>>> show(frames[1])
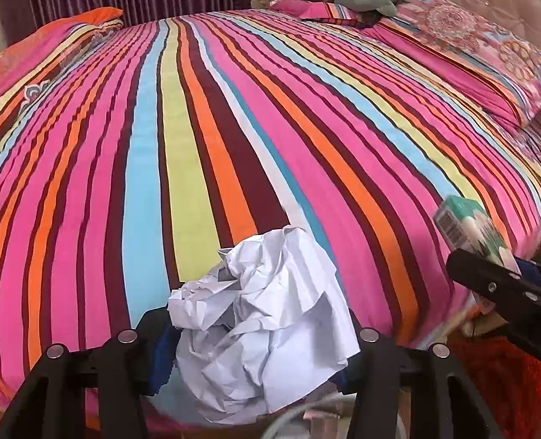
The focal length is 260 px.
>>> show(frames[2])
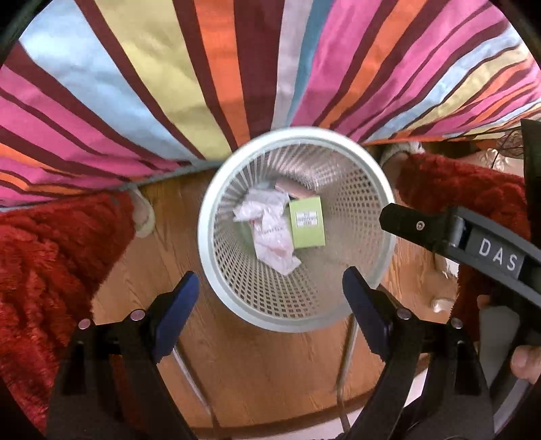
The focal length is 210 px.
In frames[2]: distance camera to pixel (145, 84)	3.2 inches
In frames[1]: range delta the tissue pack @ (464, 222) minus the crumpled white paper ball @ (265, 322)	2.1 inches
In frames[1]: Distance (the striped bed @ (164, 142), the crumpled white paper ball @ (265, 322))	8.7 inches
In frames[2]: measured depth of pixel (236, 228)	14.5 inches
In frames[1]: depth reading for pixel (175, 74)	13.7 inches
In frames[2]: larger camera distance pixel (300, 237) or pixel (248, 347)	Pixel (248, 347)
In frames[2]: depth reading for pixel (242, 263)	12.7 inches
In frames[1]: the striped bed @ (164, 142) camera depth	9.0 inches
